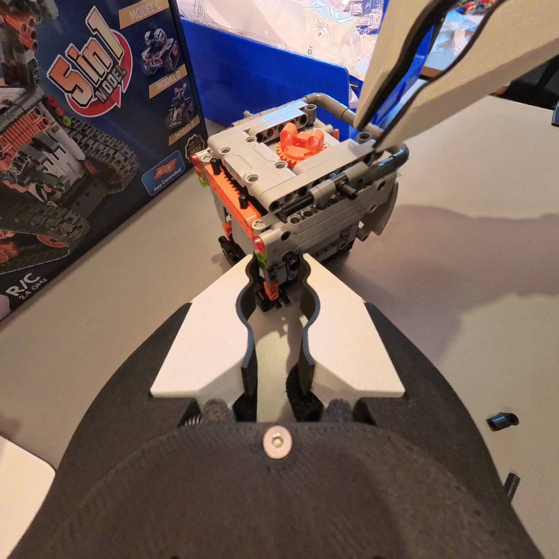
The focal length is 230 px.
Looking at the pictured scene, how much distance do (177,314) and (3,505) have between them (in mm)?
184

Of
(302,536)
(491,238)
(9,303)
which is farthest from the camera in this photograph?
(491,238)

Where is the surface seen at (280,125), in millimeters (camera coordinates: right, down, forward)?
(1, -94, 143)

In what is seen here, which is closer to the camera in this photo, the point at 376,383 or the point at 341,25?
the point at 376,383

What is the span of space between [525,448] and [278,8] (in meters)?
0.392

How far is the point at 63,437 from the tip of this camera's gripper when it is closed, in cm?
19.1

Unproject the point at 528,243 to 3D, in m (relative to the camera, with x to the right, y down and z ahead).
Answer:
(0.243, -0.035, 0.228)

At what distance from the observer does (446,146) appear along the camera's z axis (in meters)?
0.296

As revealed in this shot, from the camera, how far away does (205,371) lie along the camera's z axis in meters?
0.068

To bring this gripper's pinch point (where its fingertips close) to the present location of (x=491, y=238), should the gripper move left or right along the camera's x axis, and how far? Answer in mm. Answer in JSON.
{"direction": "right", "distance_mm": 209}

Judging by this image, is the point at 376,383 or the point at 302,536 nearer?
the point at 302,536

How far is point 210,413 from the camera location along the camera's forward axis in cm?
5.7

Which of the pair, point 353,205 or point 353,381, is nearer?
point 353,381

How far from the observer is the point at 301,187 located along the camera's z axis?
110 mm

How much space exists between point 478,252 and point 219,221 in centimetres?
25.6

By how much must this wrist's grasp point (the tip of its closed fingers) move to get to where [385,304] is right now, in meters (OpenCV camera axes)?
(0.090, 0.037, 0.050)

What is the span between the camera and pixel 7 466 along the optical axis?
0.149 metres

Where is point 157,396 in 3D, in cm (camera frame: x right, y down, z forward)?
(-3.2, 3.1, 6.2)

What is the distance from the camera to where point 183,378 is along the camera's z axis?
6.6 centimetres

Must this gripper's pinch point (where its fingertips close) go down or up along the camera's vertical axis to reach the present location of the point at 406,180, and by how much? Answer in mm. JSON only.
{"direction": "up", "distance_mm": 98}

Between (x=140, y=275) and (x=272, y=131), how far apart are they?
0.550 ft

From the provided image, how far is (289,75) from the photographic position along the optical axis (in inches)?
8.19

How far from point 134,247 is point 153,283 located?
48 mm

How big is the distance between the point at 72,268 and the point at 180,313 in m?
0.205

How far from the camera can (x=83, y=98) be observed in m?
0.164

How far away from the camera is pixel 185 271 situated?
21.8 cm

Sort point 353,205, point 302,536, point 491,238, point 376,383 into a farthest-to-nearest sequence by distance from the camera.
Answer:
point 491,238 > point 353,205 > point 376,383 > point 302,536
